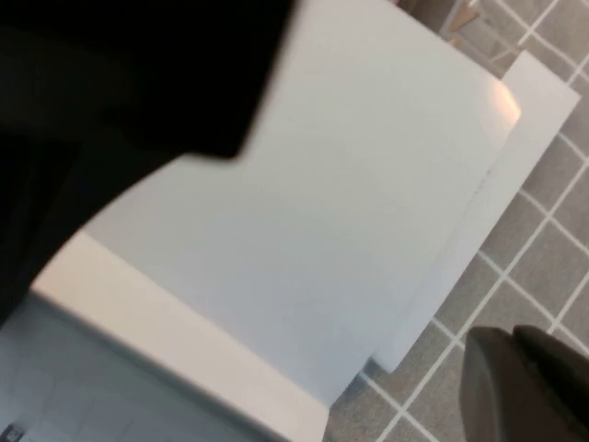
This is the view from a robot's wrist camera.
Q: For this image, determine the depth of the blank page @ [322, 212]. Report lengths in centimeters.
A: Looks like 29.1 cm.
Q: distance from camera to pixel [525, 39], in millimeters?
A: That's 363 mm.
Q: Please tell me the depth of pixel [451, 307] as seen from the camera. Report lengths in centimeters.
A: Around 30.7 cm.
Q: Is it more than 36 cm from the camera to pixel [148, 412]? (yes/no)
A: No.
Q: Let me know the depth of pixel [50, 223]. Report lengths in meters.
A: Looks like 0.082 m.
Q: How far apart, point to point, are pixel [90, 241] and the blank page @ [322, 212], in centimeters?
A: Around 11.8 cm.
